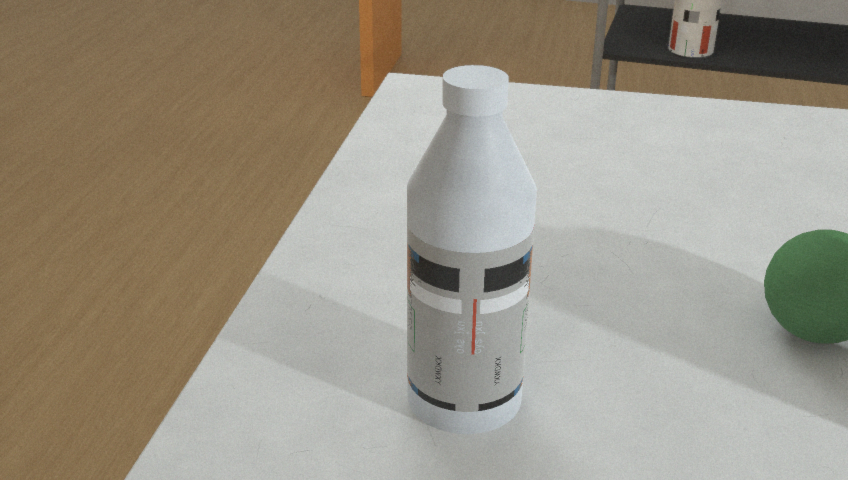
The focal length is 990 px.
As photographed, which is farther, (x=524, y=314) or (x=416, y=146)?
(x=416, y=146)

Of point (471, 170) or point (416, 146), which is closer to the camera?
point (471, 170)

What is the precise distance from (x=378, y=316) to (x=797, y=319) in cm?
24.5

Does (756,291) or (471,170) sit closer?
(471,170)

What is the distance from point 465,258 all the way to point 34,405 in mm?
1478

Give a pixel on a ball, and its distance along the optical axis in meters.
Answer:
(811, 286), 0.553 meters

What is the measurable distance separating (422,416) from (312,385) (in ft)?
0.223

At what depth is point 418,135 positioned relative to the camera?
84.2 cm

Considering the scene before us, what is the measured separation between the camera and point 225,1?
12.405 ft

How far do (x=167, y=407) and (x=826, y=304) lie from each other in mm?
1383

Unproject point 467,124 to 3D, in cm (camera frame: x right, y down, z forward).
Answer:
(2.0, -5.2, 44.9)

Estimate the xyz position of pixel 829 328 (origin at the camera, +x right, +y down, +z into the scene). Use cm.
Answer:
(22.8, 5.0, 55.7)

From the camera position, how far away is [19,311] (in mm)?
1982

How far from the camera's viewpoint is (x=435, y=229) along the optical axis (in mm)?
462

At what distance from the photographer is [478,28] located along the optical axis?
3526 millimetres

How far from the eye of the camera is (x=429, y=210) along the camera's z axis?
0.459 m

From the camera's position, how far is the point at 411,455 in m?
0.503

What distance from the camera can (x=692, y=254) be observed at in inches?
26.61
